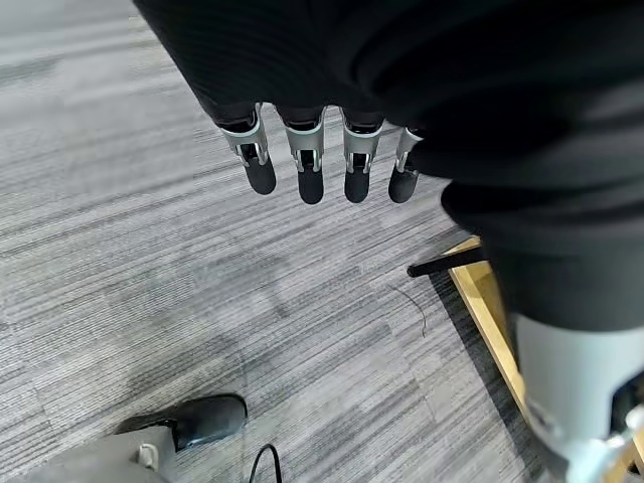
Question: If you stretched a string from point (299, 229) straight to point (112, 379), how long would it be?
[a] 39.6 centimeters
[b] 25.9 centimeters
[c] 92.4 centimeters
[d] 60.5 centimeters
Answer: a

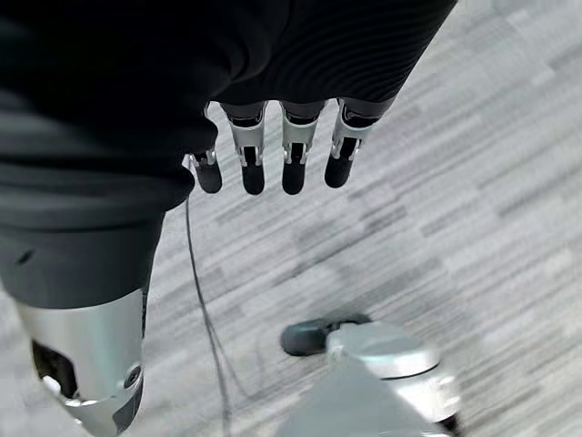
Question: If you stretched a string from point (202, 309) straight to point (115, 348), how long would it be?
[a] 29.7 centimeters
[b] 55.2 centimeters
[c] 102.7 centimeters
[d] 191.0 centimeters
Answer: b

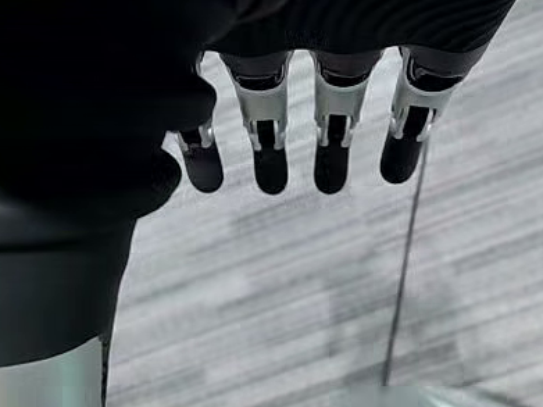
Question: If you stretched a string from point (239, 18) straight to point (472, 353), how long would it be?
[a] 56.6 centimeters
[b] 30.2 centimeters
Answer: a

